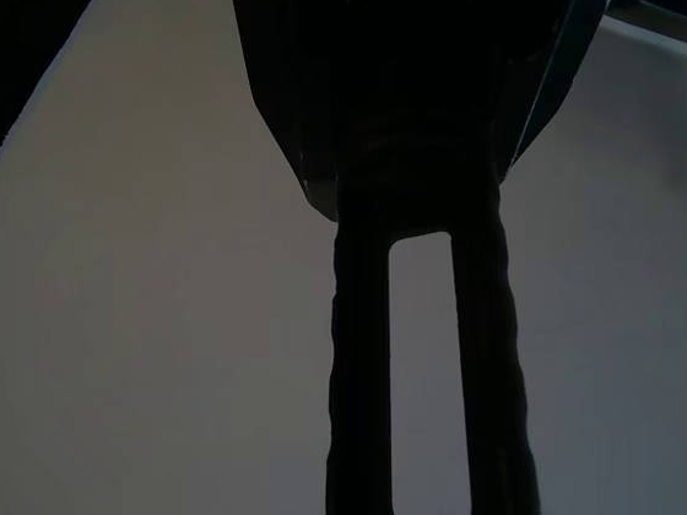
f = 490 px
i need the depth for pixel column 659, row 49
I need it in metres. Close to 0.459 metres.
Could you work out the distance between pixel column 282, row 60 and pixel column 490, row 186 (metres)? Best guess: 0.032 metres.
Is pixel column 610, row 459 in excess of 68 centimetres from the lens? No
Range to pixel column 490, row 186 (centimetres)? The depth is 6.5 centimetres.
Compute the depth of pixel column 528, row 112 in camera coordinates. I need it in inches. It's roughly 2.7 inches from the lens.
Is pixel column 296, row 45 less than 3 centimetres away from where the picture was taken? No
